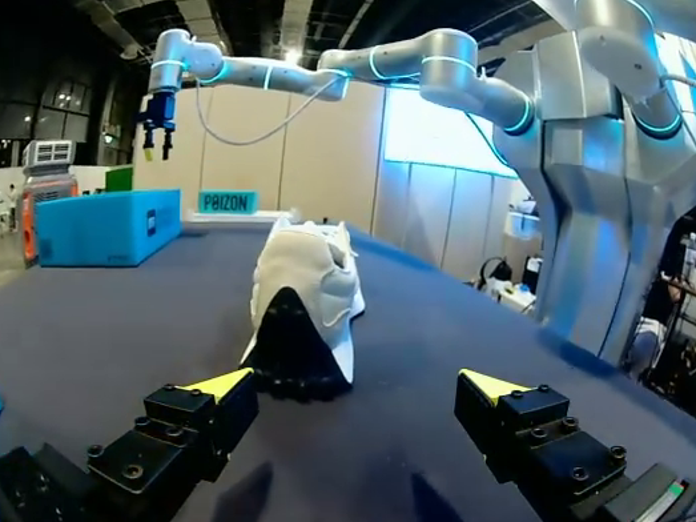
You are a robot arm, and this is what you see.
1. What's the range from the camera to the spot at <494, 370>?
Around 237 mm
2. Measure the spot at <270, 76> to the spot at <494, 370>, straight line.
Around 855 mm
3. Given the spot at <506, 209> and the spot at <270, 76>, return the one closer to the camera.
The spot at <270, 76>
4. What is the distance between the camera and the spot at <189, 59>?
Around 515 mm
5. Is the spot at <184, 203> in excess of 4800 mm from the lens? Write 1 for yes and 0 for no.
0
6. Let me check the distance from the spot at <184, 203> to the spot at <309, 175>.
Around 1263 mm
